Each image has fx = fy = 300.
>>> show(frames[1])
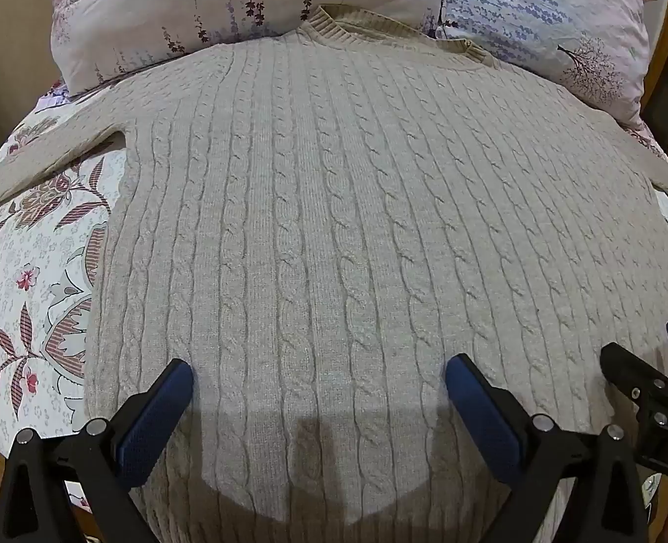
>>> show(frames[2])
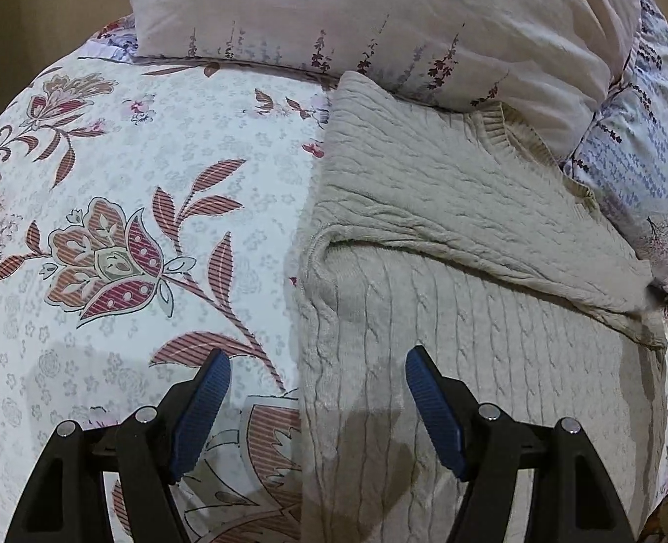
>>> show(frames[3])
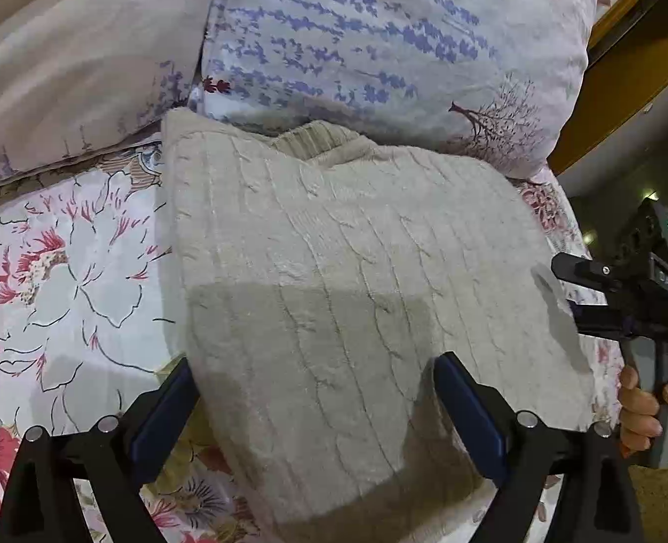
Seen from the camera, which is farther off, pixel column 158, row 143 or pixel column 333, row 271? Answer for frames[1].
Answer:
pixel column 158, row 143
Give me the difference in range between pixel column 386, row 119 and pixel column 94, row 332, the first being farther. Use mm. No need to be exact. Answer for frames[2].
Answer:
87 millimetres
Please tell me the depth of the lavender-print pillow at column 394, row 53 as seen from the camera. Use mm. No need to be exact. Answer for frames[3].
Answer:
134 millimetres
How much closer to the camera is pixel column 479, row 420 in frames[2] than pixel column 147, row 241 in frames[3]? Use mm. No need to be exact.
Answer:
63 millimetres
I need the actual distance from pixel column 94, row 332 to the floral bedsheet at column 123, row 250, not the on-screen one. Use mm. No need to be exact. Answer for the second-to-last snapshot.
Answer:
45 millimetres
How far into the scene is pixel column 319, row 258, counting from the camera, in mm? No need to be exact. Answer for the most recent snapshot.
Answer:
123 millimetres
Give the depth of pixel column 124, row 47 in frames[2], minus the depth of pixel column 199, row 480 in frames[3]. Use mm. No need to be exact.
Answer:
93 millimetres
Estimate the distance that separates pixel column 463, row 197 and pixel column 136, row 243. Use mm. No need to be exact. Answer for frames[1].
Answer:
180 millimetres
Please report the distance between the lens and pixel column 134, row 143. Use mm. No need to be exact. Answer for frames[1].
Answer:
163 millimetres
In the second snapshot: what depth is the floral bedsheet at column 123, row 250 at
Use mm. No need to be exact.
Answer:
127 millimetres
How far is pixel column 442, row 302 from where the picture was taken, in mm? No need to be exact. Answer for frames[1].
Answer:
127 millimetres
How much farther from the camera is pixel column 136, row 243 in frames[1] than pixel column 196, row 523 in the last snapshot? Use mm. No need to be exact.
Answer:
44 millimetres
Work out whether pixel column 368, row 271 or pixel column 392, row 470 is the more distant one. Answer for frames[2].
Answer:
pixel column 368, row 271
